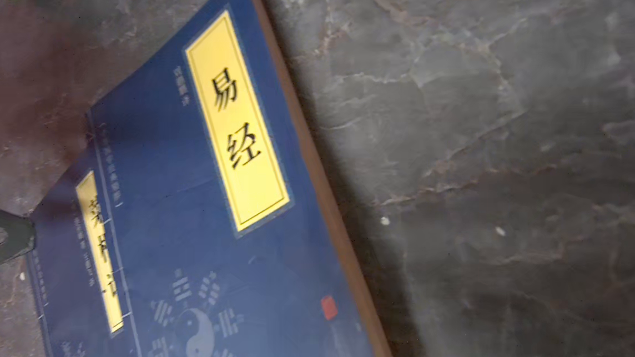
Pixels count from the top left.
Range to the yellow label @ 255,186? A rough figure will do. around 160 mm
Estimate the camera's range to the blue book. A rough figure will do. around 175 mm
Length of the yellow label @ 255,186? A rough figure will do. around 91 mm
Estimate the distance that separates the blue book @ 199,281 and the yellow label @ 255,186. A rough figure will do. around 51 mm
